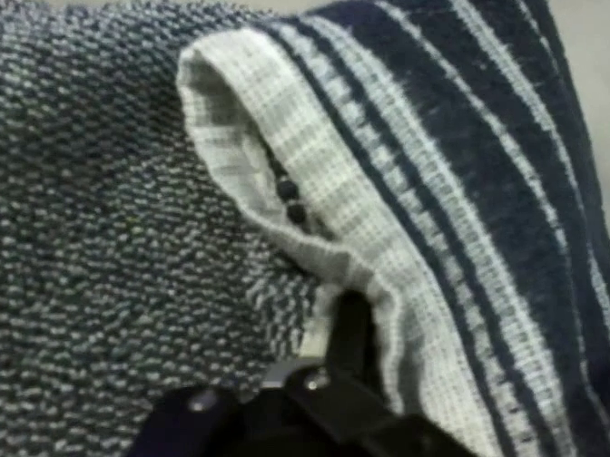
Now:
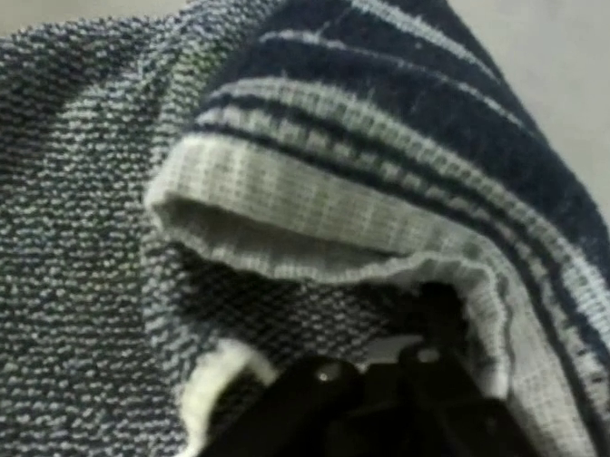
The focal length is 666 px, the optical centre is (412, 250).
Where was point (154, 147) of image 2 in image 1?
hidden
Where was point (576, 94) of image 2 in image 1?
out of view
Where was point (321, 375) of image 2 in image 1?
on the gripper
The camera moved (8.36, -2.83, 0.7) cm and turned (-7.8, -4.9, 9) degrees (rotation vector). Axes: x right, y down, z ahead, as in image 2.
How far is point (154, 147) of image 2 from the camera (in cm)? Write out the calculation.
Same point in image 1: hidden, so can't triangulate
Estimated depth ≈ 17.6 cm
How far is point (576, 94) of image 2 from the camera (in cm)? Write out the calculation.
Same point in image 1: out of view, so can't triangulate
Estimated depth ≈ 23.7 cm
